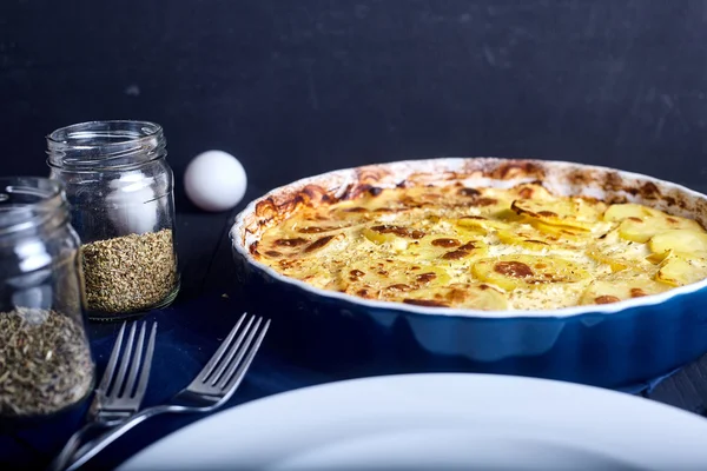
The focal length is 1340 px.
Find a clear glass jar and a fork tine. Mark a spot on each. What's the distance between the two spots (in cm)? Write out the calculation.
Clear glass jar: pixel (120, 213), depth ~ 72.4 cm
Fork tine: pixel (124, 363), depth ~ 63.0 cm
Offset in the image plane ~ 7.4 cm
Depth offset = 72.4 - 63.0 = 9.4 cm
Distance = sqrt(offset in the image plane**2 + depth offset**2) = sqrt(7.4**2 + 9.4**2) = 12.0 cm
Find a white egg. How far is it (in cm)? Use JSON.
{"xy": [215, 180], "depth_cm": 92.6}
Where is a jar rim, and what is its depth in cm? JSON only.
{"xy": [105, 145], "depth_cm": 71.0}
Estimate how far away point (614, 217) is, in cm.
79.9
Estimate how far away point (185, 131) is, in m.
1.010
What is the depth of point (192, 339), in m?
0.691
